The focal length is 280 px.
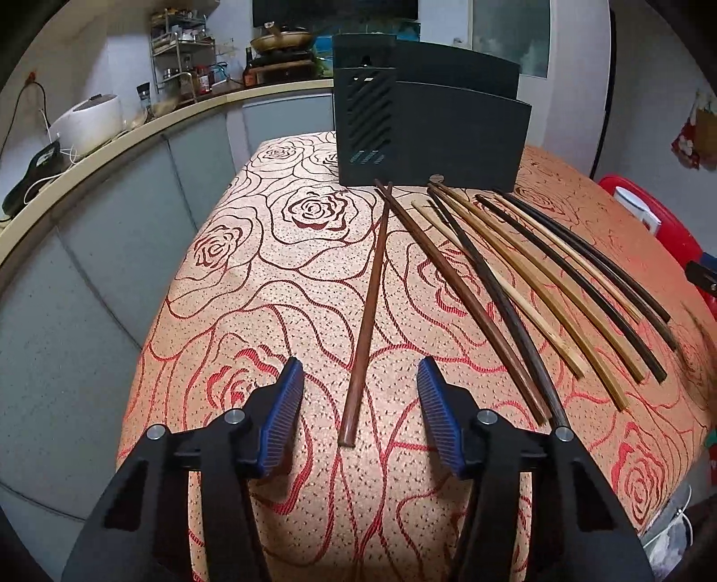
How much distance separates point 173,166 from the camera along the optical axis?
1.933ft

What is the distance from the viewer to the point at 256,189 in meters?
0.28

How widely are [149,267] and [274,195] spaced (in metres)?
0.50

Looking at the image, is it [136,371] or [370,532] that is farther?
[136,371]

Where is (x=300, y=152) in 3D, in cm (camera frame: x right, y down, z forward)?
(-8.9, -22.2, 37.7)

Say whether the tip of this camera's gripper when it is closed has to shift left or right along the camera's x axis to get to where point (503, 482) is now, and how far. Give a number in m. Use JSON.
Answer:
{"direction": "right", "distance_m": 0.036}

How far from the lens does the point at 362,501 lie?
0.09m

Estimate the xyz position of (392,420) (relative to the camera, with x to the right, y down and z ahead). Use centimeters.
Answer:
(1.5, 5.3, 11.1)

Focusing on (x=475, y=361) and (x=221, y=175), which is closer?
(x=475, y=361)

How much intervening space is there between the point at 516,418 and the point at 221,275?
0.661 ft

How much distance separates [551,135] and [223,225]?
1080 millimetres

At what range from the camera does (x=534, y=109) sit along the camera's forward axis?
701mm

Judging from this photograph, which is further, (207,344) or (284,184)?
(284,184)

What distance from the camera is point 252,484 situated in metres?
0.09

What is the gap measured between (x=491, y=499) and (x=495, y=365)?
0.09m

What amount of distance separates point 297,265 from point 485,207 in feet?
0.63

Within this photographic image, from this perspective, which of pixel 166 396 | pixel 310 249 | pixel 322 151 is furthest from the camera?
pixel 322 151

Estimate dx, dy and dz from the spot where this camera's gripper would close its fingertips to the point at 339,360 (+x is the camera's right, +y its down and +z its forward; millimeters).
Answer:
(-9, -4, 3)

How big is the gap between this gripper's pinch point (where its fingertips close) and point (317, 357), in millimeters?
21

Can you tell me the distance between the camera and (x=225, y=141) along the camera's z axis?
2.939 ft

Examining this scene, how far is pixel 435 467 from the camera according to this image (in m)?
0.10

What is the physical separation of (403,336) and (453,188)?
0.21 m

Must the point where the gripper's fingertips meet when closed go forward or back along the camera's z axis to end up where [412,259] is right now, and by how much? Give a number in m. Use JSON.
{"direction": "forward", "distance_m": 0.056}

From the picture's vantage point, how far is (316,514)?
0.08 m

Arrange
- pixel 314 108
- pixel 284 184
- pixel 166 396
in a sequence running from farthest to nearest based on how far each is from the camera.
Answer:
pixel 314 108
pixel 284 184
pixel 166 396

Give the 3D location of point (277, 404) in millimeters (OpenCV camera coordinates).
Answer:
(-27, 37, 86)

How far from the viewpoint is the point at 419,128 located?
0.23 meters
